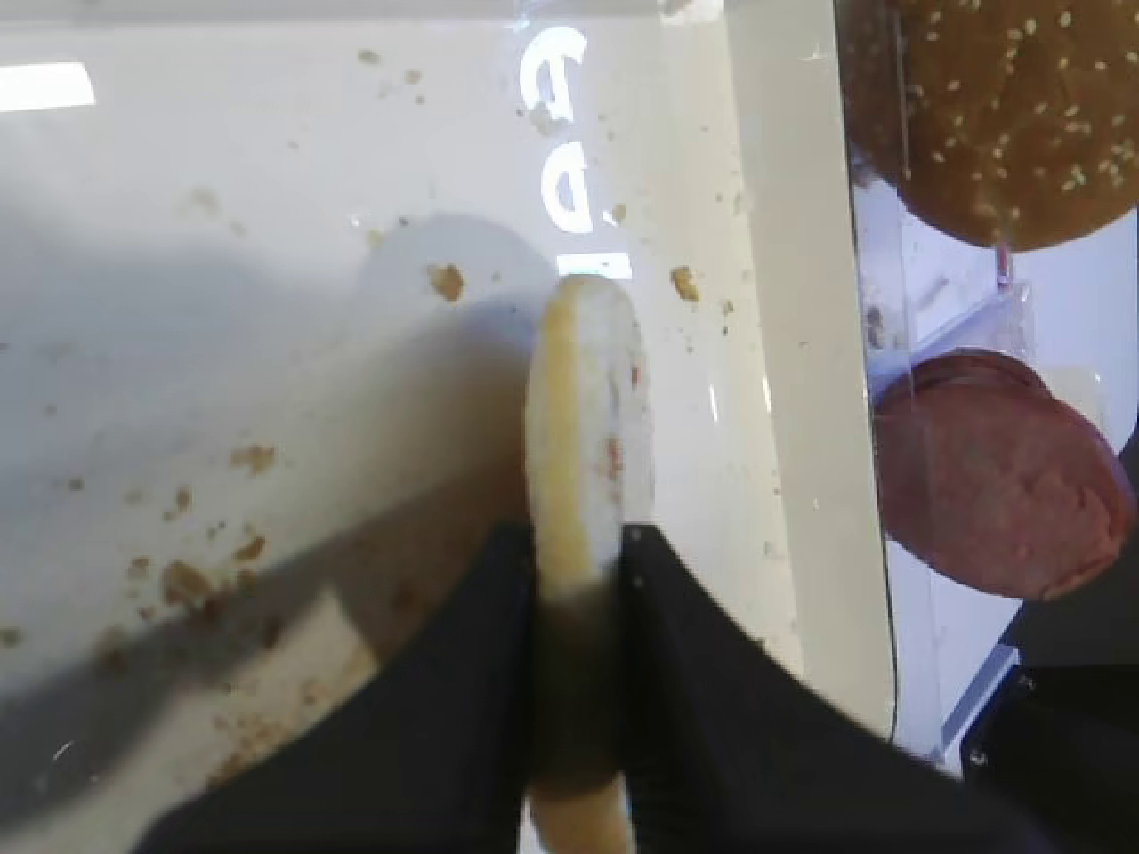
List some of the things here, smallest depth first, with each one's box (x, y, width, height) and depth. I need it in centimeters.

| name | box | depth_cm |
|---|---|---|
| white plastic tray | [0, 0, 895, 854] | 13.0 |
| sesame seed bun | [840, 0, 299, 251] | 20.3 |
| clear plastic container | [836, 0, 301, 767] | 23.0 |
| salami slice | [876, 354, 261, 246] | 23.5 |

